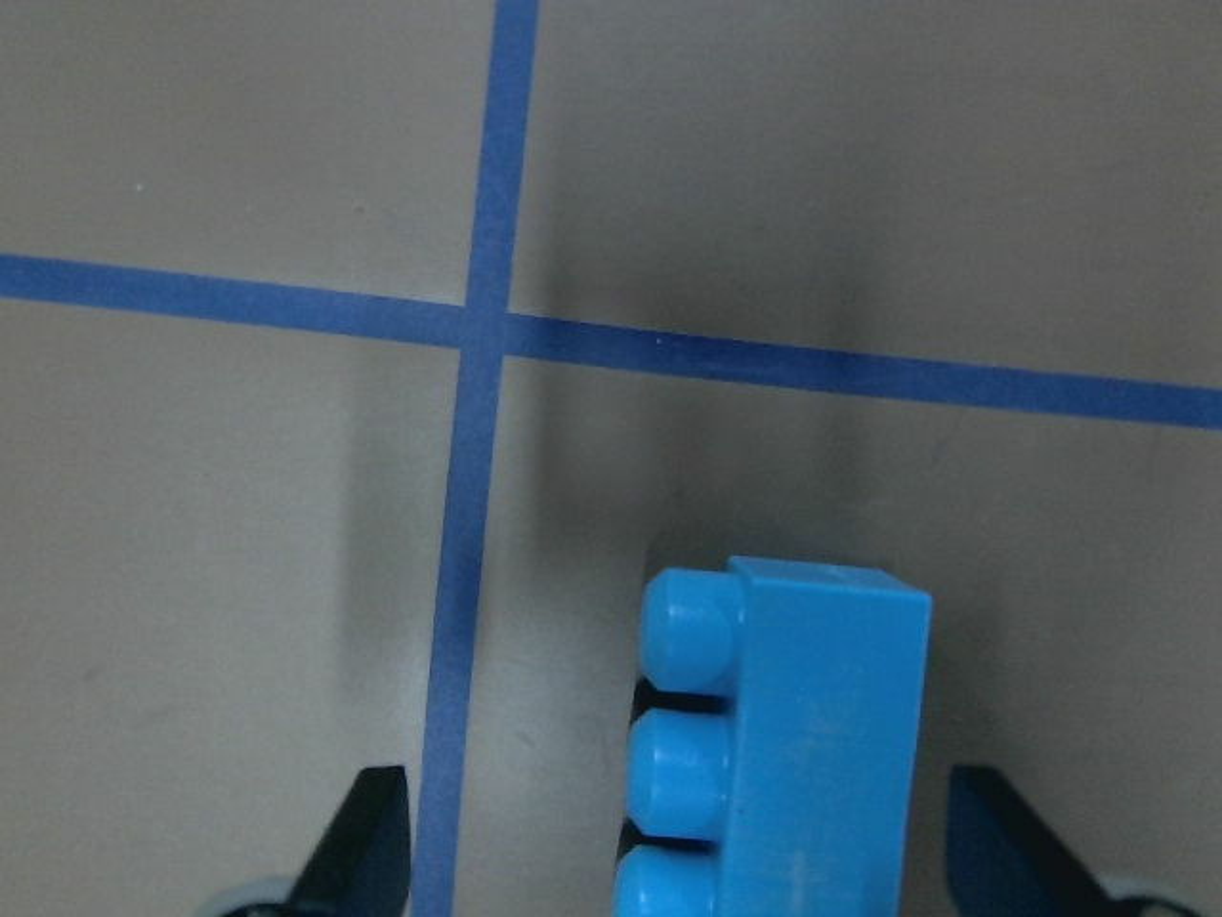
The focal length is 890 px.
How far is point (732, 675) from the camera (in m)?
0.18
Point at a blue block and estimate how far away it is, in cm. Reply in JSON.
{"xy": [791, 782], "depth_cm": 18.2}
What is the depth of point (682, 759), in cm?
18.7
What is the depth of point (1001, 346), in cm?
21.0
